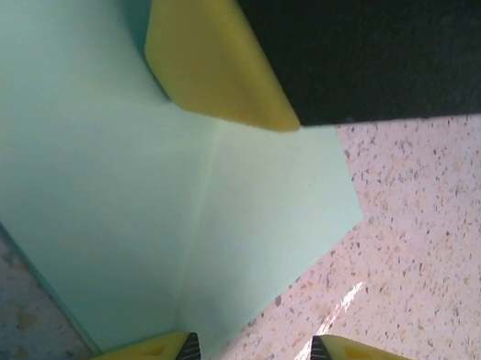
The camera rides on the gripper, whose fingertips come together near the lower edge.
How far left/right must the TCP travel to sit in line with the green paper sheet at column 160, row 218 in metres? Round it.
Left by 0.02 m.
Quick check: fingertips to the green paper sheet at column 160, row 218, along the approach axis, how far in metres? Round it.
Roughly 0.01 m.
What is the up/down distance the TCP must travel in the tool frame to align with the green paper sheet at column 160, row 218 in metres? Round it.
Up by 0.03 m.
